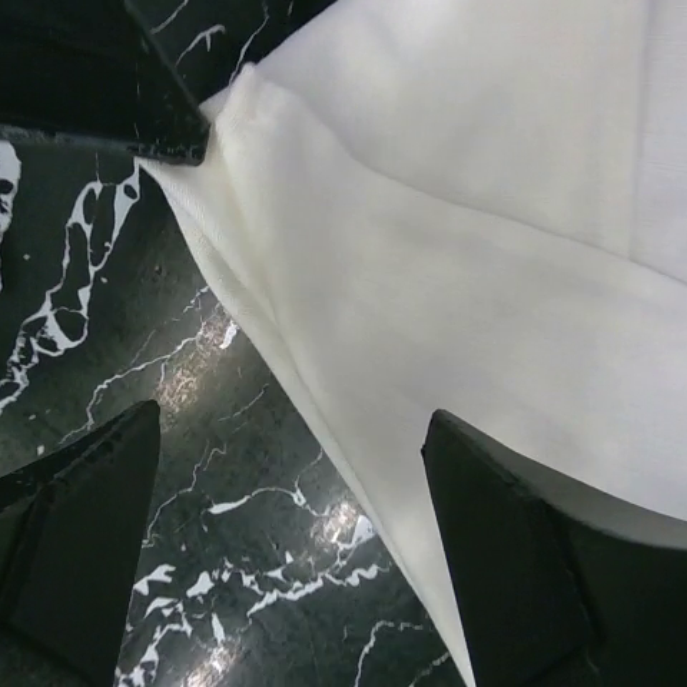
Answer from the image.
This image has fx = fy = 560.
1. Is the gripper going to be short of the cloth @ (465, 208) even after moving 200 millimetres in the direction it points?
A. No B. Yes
A
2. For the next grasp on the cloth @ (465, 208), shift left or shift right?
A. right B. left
A
